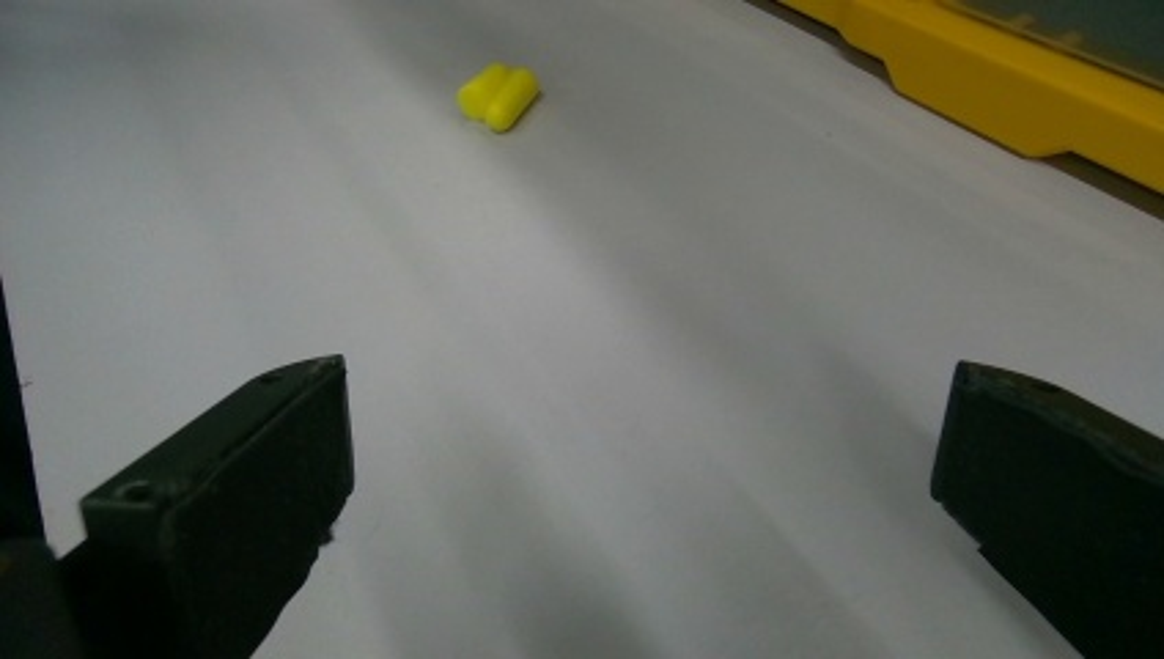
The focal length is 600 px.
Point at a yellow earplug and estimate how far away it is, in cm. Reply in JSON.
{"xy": [495, 97], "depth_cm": 21.3}
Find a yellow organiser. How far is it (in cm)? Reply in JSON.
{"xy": [995, 72], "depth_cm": 17.8}
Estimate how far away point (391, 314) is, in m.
0.172
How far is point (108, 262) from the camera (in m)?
0.196
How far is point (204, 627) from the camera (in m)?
0.055
